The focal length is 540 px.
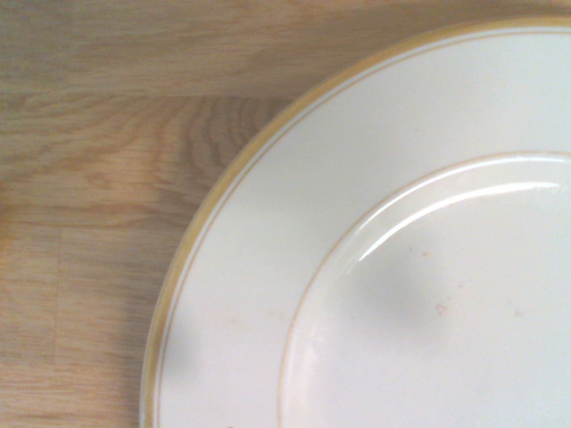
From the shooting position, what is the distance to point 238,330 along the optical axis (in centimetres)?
17.2

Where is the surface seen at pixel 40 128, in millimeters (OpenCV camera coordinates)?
(-86, -28, 191)

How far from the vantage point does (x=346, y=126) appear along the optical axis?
0.563 ft

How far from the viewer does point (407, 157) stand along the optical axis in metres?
0.17

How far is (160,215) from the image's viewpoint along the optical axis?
0.19 m

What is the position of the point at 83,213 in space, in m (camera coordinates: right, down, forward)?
(-0.071, 0.001, 0.190)

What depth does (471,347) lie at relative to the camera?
182 mm

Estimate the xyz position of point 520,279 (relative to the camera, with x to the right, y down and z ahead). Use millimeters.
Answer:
(78, 23, 182)

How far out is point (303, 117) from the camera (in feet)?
0.56

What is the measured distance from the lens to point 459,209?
182mm

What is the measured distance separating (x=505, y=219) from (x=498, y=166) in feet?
0.06

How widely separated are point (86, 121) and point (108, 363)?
85 mm

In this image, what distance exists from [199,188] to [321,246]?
0.158 ft

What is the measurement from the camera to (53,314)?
189 mm

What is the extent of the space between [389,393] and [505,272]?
56 mm

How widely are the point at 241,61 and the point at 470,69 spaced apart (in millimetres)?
76

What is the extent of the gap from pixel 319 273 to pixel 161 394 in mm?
62

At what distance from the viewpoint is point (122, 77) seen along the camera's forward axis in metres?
0.19
